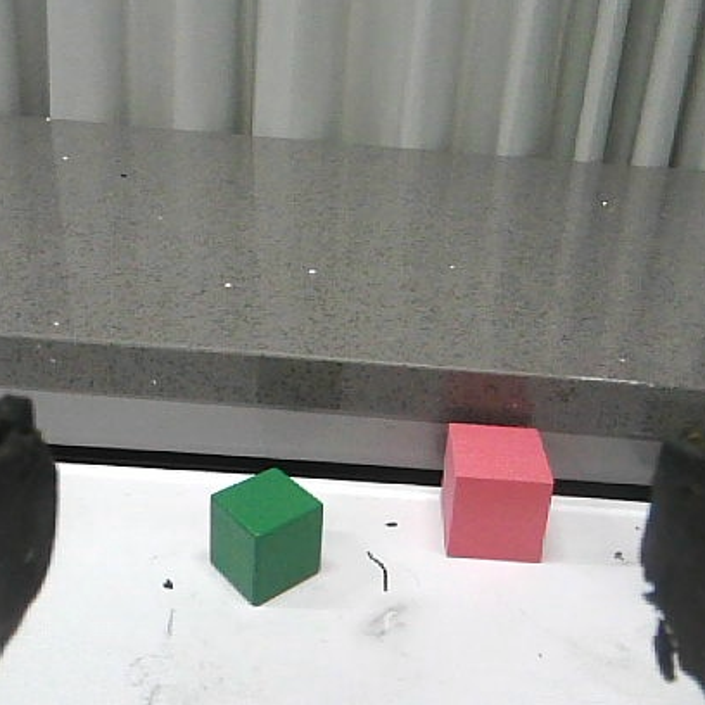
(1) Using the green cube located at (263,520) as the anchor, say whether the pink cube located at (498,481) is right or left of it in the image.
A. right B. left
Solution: A
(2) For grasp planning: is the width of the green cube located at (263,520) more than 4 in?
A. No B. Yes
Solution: A
